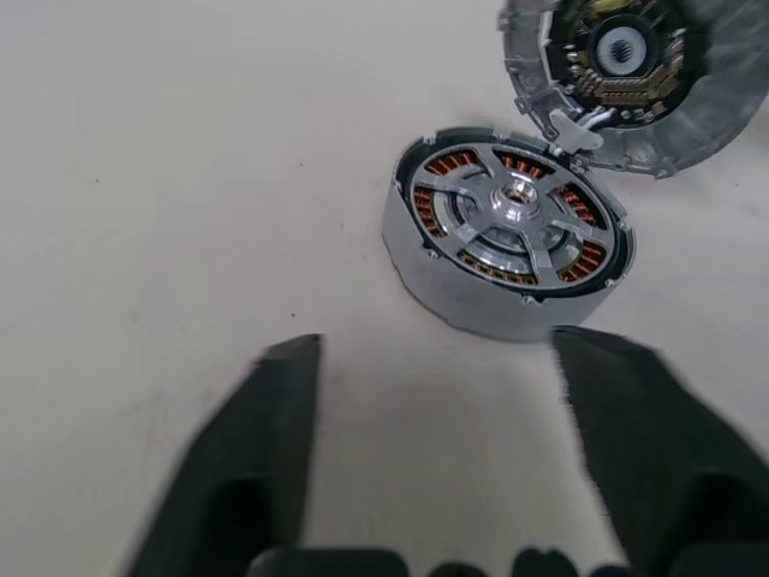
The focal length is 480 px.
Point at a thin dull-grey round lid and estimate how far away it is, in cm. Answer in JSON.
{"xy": [626, 55], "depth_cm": 16.2}
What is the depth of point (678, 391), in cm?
7.7
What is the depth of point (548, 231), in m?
0.164
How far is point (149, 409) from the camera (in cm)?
12.7
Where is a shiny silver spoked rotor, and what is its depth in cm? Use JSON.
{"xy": [520, 194], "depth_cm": 16.9}
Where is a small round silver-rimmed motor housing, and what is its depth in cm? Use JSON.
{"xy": [415, 259], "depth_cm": 15.7}
